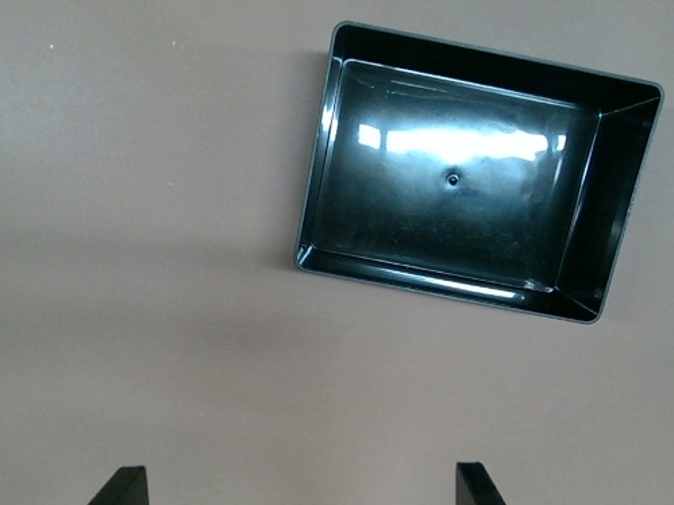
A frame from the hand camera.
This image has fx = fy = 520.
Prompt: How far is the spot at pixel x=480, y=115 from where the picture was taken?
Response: 603mm from the camera.

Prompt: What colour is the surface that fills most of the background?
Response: The surface is a greyish beige.

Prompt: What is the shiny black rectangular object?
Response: An empty plastic tray

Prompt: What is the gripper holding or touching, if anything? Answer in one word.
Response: Nothing

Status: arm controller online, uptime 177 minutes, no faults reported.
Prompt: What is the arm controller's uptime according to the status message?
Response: The arm controller's uptime is 177 minutes.

